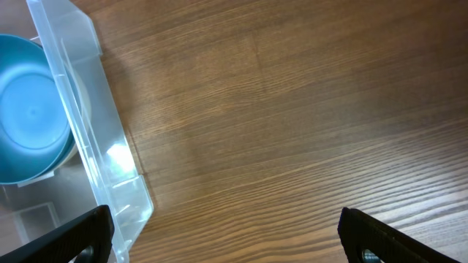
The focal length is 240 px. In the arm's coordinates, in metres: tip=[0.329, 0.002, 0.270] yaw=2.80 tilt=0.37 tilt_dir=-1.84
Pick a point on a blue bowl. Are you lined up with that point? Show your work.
Blue bowl: at (36, 136)
Going straight down, the gripper lands at: (238, 142)
Offset right in the image ≈ -0.315 m
Offset up in the image ≈ 0.009 m
Image right, in the arm's axes = (cos(yaw), sin(yaw)) = (cos(2.80), sin(2.80)) = (-0.942, 0.335)
Image up, in the arm's axes = (-sin(yaw), cos(yaw)) = (-0.335, -0.942)
Move = offset right × image right + offset up × image up = -0.315 × (-0.942, 0.335) + 0.009 × (-0.335, -0.942) = (0.294, -0.114) m
Goal = tip + move = (0.329, 0.002) + (0.294, -0.114) = (0.623, -0.112) m
Distance to move = √(0.294² + (-0.114)²) = 0.315 m
Lined up (within 0.02 m)? 0.315 ≥ 0.02, so no
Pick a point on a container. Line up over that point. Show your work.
Container: at (96, 180)
Going straight down, the gripper lands at: (238, 142)
Offset right in the image ≈ -0.163 m
Offset up in the image ≈ -0.034 m
Image right, in the arm's axes = (cos(yaw), sin(yaw)) = (cos(2.80), sin(2.80)) = (-0.942, 0.335)
Image up, in the arm's axes = (-sin(yaw), cos(yaw)) = (-0.335, -0.942)
Move = offset right × image right + offset up × image up = -0.163 × (-0.942, 0.335) + (-0.034) × (-0.335, -0.942) = (0.165, -0.023) m
Goal = tip + move = (0.329, 0.002) + (0.165, -0.023) = (0.494, -0.021) m
Distance to move = √(0.165² + (-0.023)²) = 0.167 m
Lined up to begin with (within 0.02 m)? 0.167 ≥ 0.02, so no
